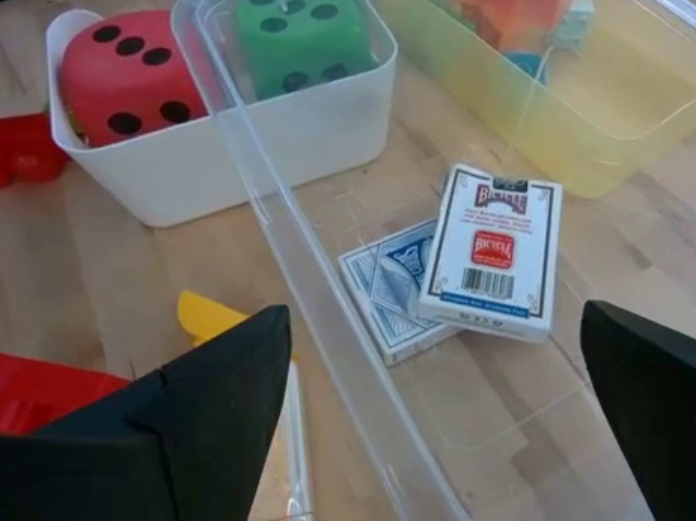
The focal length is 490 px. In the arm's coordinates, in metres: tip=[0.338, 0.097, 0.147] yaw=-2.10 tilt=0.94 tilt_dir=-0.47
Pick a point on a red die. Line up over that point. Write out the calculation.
Red die: at (121, 71)
Going straight down, the gripper lands at: (447, 460)
Error right in the picture ≈ -0.176 m
Error up in the picture ≈ 0.189 m
Picture right, in the arm's axes = (cos(yaw), sin(yaw)) = (cos(-2.10), sin(-2.10)) = (-0.505, -0.863)
Picture up, in the arm's axes = (-sin(yaw), cos(yaw)) = (0.863, -0.505)
Move = error right × picture right + error up × picture up = -0.176 × (-0.505, -0.863) + 0.189 × (0.863, -0.505) = (0.252, 0.056) m
Goal = tip + move = (0.338, 0.097) + (0.252, 0.056) = (0.590, 0.153) m
Length of the move = √(0.252² + 0.056²) = 0.258 m
Lined up before moving (within 0.02 m)? 0.258 ≥ 0.02, so no
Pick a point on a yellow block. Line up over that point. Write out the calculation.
Yellow block: at (211, 312)
Going straight down, the gripper lands at: (447, 460)
Error right in the picture ≈ -0.118 m
Error up in the picture ≈ 0.065 m
Picture right, in the arm's axes = (cos(yaw), sin(yaw)) = (cos(-2.10), sin(-2.10)) = (-0.505, -0.863)
Picture up, in the arm's axes = (-sin(yaw), cos(yaw)) = (0.863, -0.505)
Move = error right × picture right + error up × picture up = -0.118 × (-0.505, -0.863) + 0.065 × (0.863, -0.505) = (0.116, 0.069) m
Goal = tip + move = (0.338, 0.097) + (0.116, 0.069) = (0.454, 0.166) m
Length of the move = √(0.116² + 0.069²) = 0.135 m
Lined up before moving (within 0.02 m)? 0.135 ≥ 0.02, so no
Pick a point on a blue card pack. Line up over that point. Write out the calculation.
Blue card pack: at (386, 280)
Going straight down, the gripper lands at: (447, 460)
Error right in the picture ≈ -0.031 m
Error up in the picture ≈ 0.090 m
Picture right, in the arm's axes = (cos(yaw), sin(yaw)) = (cos(-2.10), sin(-2.10)) = (-0.505, -0.863)
Picture up, in the arm's axes = (-sin(yaw), cos(yaw)) = (0.863, -0.505)
Move = error right × picture right + error up × picture up = -0.031 × (-0.505, -0.863) + 0.090 × (0.863, -0.505) = (0.093, -0.019) m
Goal = tip + move = (0.338, 0.097) + (0.093, -0.019) = (0.431, 0.078) m
Length of the move = √(0.093² + (-0.019)²) = 0.095 m
Lined up before moving (within 0.02 m)? 0.095 ≥ 0.02, so no
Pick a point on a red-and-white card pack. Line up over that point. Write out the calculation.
Red-and-white card pack: at (491, 253)
Going straight down, the gripper lands at: (447, 460)
Error right in the picture ≈ 0.027 m
Error up in the picture ≈ 0.095 m
Picture right, in the arm's axes = (cos(yaw), sin(yaw)) = (cos(-2.10), sin(-2.10)) = (-0.505, -0.863)
Picture up, in the arm's axes = (-sin(yaw), cos(yaw)) = (0.863, -0.505)
Move = error right × picture right + error up × picture up = 0.027 × (-0.505, -0.863) + 0.095 × (0.863, -0.505) = (0.068, -0.071) m
Goal = tip + move = (0.338, 0.097) + (0.068, -0.071) = (0.406, 0.026) m
Length of the move = √(0.068² + (-0.071)²) = 0.098 m
Lined up before moving (within 0.02 m)? 0.098 ≥ 0.02, so no
